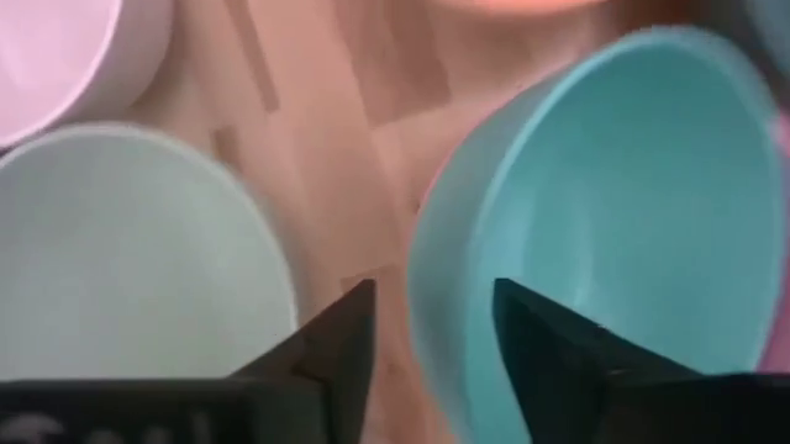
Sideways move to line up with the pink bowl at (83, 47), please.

6.9 inches to the left.

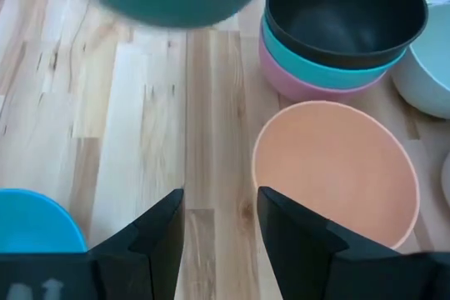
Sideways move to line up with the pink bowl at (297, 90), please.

4.1 inches to the right.

